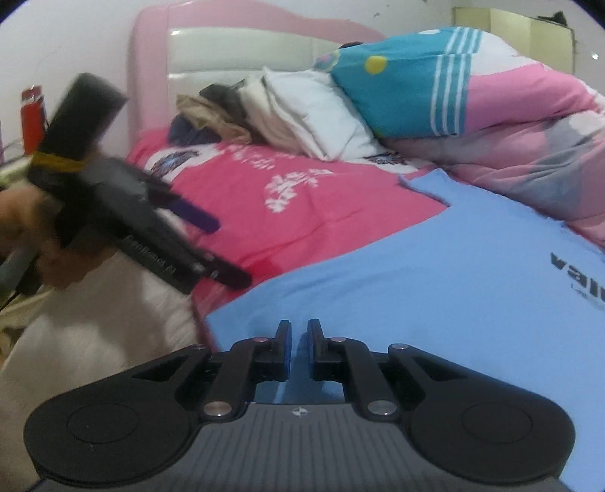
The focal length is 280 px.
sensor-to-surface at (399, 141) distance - 62 cm
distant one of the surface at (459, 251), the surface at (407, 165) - the surface at (407, 165)
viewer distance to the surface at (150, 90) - 76 cm
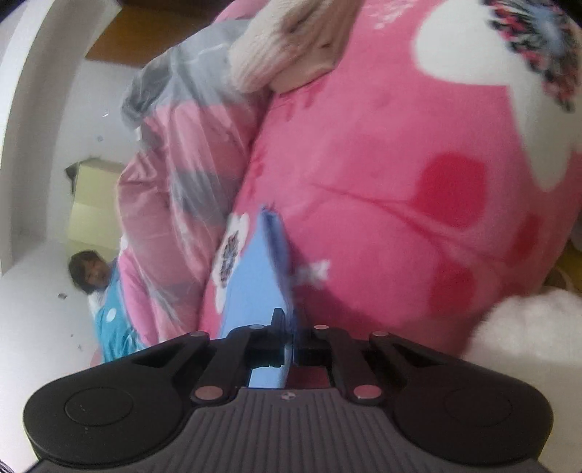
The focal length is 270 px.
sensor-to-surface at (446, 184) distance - 14 cm
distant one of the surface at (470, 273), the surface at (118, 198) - the surface at (118, 198)
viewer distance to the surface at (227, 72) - 50 cm
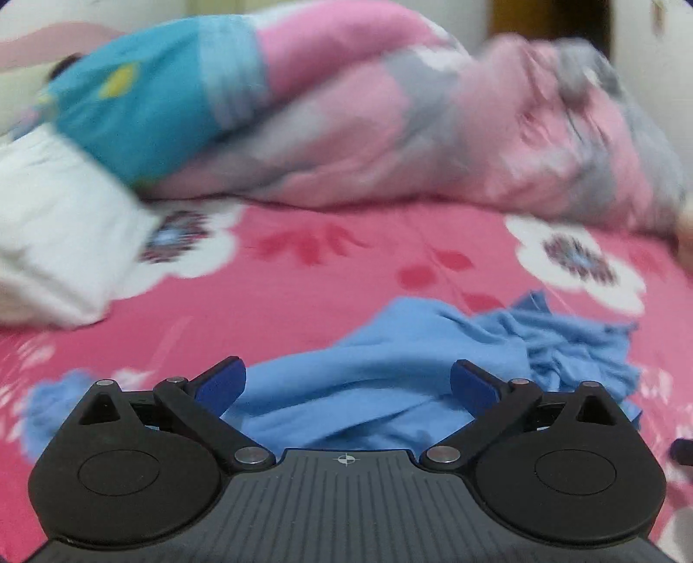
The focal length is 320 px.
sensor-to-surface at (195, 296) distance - 31 cm
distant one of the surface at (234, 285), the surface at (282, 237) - the surface at (282, 237)
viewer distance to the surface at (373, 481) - 6 cm
